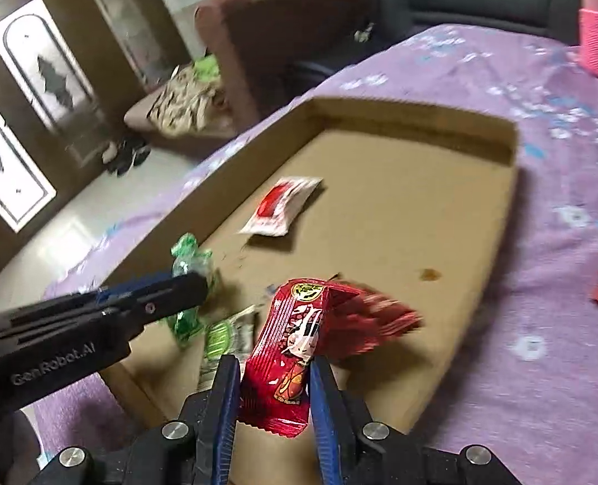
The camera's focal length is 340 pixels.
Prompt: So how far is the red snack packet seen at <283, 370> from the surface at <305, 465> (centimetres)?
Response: Approx. 6.2 cm.

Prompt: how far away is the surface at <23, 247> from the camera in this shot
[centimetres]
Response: Approx. 228.9 cm.

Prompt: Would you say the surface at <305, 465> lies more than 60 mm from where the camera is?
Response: Yep.

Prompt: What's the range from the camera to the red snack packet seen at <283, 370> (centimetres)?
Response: Approx. 11.2 cm.

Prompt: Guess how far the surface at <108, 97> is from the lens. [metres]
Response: Approx. 2.487 m.

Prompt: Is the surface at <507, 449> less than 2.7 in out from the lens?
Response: Nope.

